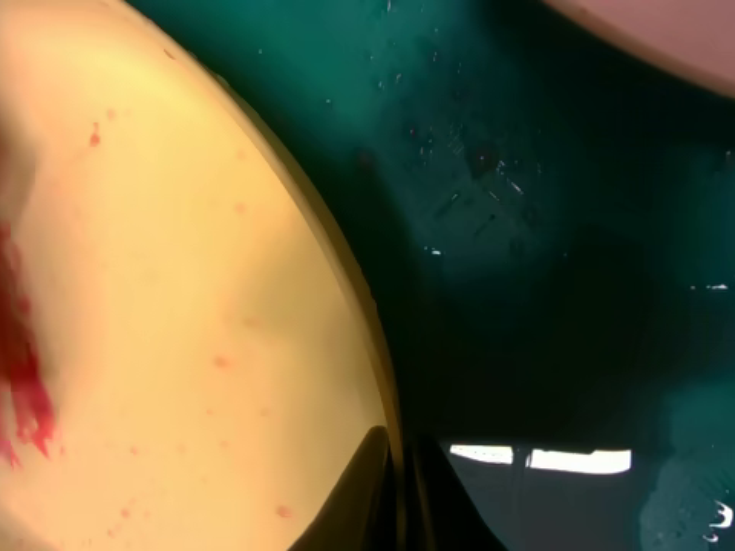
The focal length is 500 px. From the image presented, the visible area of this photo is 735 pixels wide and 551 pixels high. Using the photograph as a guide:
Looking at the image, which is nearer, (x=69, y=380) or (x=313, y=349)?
(x=313, y=349)

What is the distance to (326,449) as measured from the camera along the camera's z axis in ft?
0.36

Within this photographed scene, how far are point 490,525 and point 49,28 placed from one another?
0.455ft

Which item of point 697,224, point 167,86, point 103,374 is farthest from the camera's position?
point 103,374

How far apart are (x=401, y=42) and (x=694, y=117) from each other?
4.8cm

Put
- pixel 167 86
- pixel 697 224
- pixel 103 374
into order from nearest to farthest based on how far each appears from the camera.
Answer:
pixel 697 224 < pixel 167 86 < pixel 103 374

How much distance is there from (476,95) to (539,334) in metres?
0.04

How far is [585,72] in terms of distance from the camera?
7.6cm

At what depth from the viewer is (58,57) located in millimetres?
106

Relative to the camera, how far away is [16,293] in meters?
0.13

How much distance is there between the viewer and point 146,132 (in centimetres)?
10.4

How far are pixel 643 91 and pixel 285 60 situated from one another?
0.204ft

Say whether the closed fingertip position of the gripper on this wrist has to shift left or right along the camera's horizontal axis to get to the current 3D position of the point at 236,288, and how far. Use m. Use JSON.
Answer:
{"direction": "left", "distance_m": 0.033}

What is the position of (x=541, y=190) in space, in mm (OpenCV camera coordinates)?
(30, -15, 83)

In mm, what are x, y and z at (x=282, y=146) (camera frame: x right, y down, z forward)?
(-16, -25, 95)

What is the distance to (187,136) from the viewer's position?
0.330 feet

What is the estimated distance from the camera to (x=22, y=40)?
0.356 ft

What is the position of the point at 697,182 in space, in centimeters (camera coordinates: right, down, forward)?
(5.2, -1.5, 7.4)

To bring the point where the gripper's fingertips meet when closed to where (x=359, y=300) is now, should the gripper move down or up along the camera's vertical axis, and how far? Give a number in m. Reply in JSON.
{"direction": "up", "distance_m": 0.030}

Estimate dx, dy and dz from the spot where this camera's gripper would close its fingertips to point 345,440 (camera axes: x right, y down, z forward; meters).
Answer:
(-0.010, 0.001, 0.012)

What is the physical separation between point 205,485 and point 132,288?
5.2 cm

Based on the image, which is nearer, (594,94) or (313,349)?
(594,94)

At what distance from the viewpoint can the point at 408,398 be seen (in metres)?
0.10

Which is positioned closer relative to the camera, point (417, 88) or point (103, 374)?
point (417, 88)

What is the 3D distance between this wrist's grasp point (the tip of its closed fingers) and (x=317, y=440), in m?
0.02

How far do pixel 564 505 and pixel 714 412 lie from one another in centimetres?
3.4

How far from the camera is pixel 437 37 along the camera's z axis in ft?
0.27
